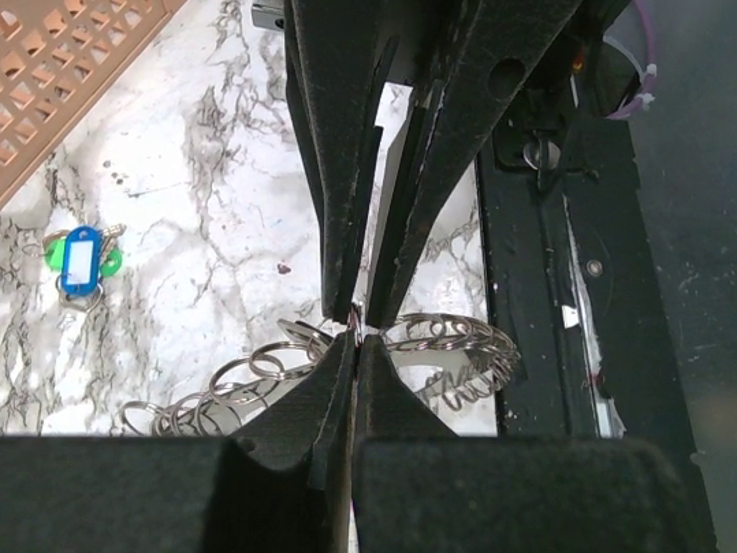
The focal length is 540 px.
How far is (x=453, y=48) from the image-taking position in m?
0.113

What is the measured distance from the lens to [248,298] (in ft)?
1.174

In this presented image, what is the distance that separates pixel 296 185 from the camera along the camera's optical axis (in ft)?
1.295

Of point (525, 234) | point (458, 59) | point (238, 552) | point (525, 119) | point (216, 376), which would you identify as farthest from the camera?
point (525, 119)

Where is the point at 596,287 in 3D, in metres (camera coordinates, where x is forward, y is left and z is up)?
(0.373, -0.161, -0.008)

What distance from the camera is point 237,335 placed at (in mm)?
348

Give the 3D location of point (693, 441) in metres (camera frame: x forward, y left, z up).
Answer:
(0.334, -0.209, -0.106)

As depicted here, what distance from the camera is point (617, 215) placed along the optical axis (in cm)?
39.7

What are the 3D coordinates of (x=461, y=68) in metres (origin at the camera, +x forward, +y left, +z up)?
(0.111, -0.019, 0.043)

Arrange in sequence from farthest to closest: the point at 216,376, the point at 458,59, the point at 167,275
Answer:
1. the point at 167,275
2. the point at 216,376
3. the point at 458,59

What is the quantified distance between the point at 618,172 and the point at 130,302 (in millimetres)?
370

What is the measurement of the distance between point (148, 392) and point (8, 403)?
81 millimetres

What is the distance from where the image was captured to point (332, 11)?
0.338 ft

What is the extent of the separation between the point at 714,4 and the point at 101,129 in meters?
0.557

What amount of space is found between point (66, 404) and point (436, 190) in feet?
0.963

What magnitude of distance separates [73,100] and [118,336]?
0.184 metres

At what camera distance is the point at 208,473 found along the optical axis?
0.035 m

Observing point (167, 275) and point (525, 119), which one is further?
point (525, 119)

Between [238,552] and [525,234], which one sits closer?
[238,552]

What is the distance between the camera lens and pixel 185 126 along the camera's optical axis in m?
0.409

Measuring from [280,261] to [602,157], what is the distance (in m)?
0.263

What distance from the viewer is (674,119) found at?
1.436 feet

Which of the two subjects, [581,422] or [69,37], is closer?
[581,422]
